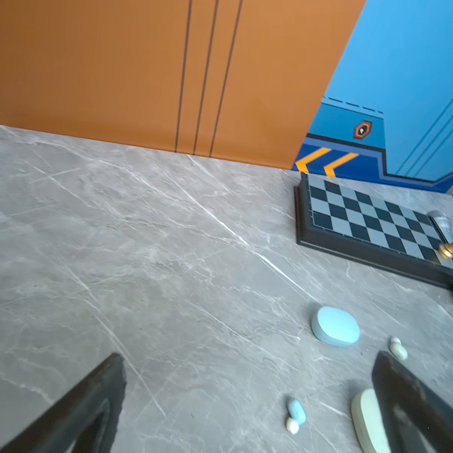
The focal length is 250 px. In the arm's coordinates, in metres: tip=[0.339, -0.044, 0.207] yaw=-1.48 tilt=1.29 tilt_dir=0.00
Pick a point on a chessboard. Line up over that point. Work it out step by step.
Chessboard: pixel (350, 224)
Going straight down, the gripper lands at: (183, 451)
Error right in the picture ≈ 0.242 m
Error up in the picture ≈ 0.294 m
Picture right, in the arm's axes = (cos(yaw), sin(yaw)) = (cos(-1.48), sin(-1.48)) = (0.091, -0.996)
Picture up, in the arm's axes = (-sin(yaw), cos(yaw)) = (0.996, 0.091)
Move = error right × picture right + error up × picture up = 0.242 × (0.091, -0.996) + 0.294 × (0.996, 0.091) = (0.315, -0.214) m
Goal = tip + move = (0.339, -0.044) + (0.315, -0.214) = (0.654, -0.258) m
Distance to move = √(0.315² + (-0.214)²) = 0.381 m
Lined up before the move (within 0.02 m)? 0.381 ≥ 0.02, so no
